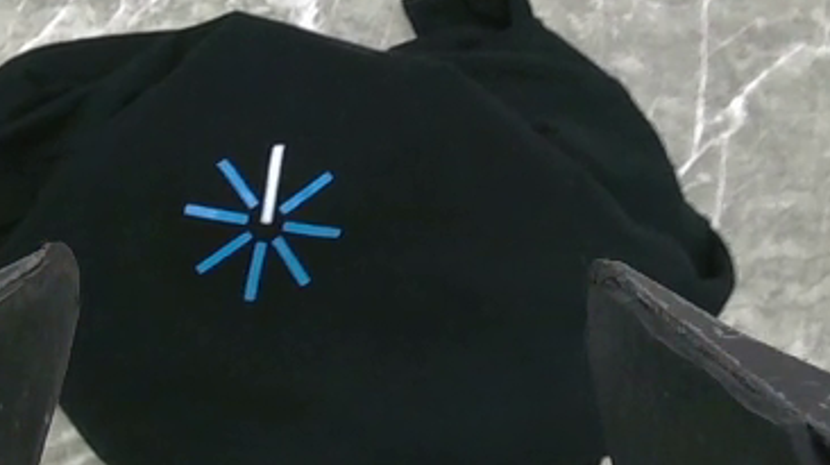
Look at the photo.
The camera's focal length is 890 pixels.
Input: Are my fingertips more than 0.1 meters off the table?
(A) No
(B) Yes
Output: (B)
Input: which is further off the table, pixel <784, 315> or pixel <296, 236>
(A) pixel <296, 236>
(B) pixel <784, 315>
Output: (A)
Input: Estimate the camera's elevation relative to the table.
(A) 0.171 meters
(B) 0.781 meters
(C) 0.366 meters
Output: (C)
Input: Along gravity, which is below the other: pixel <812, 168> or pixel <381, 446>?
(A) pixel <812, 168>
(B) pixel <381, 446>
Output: (A)
